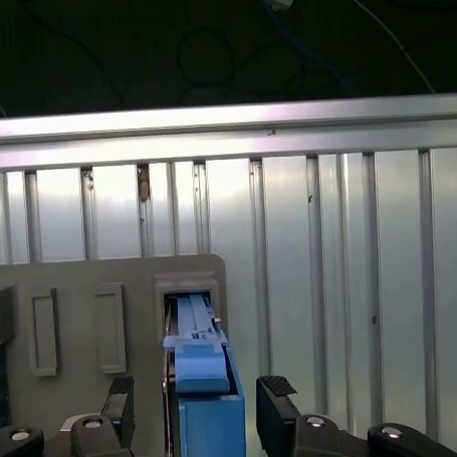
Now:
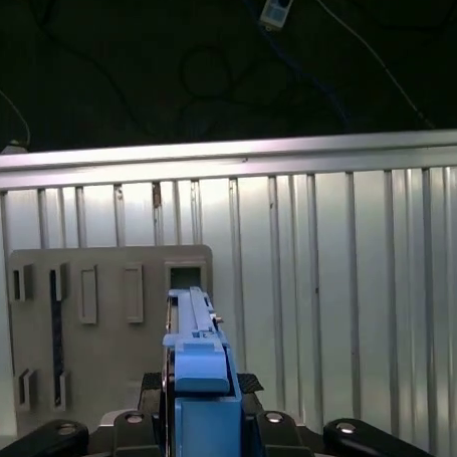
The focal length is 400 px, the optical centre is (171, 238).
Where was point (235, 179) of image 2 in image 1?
[258, 159]
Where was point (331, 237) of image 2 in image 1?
[398, 244]
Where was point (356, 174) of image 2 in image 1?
[433, 152]
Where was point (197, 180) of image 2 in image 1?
[202, 161]
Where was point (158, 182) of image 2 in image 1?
[145, 164]
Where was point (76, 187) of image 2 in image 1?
[26, 171]
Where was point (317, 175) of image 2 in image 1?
[378, 154]
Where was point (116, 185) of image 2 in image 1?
[84, 169]
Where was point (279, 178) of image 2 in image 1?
[322, 158]
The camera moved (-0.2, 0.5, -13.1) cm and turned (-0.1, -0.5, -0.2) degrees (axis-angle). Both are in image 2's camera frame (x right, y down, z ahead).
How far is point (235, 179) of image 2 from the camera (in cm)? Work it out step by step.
Same point in image 1: (258, 159)
Lens distortion: small
With the camera's turn undone = (258, 159) rotated by (0.1, 0.5, 0.2) degrees = (262, 158)
Disparity in x = 262 - 235 = 27 px
Pixels from centre = 262 - 171 = 91 px
Depth = (focal length * move right - pixels from centre * move ahead) / disparity = (400 * (-0.2) - 91 * (-13.1)) / 27 = (-80 - (-1192.1)) / 27 = 1112.1 / 27 = 41.2 cm
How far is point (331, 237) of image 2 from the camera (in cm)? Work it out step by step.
Same point in image 1: (398, 244)
Lens distortion: small
With the camera's turn undone = (398, 244) rotated by (0.1, 0.5, 0.2) degrees = (403, 244)
Disparity in x = 403 - 331 = 72 px
Pixels from centre = 403 - 171 = 232 px
Depth = (focal length * move right - pixels from centre * move ahead) / disparity = (400 * (-0.2) - 232 * (-13.1)) / 72 = (-80 - (-3039.2)) / 72 = 2959.2 / 72 = 41.1 cm
